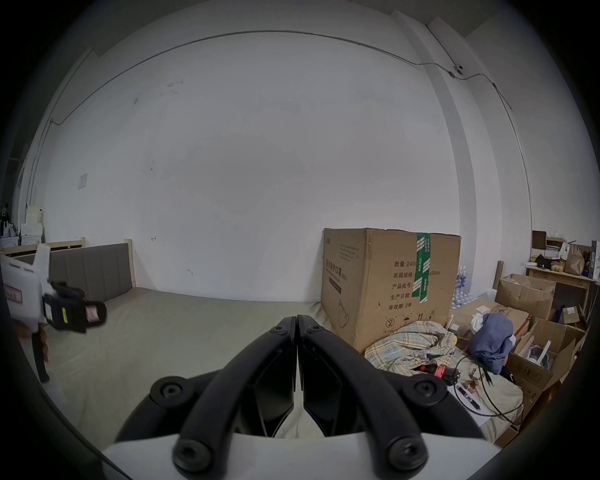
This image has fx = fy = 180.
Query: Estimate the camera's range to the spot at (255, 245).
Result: Its depth is about 112.7 cm.
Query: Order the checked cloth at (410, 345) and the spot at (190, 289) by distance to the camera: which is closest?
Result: The checked cloth at (410, 345) is closer to the camera.
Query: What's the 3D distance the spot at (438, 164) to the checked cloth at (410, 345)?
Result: Roughly 158.8 cm.
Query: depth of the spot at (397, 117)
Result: Roughly 115.0 cm from the viewpoint.
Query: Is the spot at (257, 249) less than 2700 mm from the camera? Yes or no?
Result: yes
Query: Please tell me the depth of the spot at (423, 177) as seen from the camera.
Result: Looks like 121.5 cm.
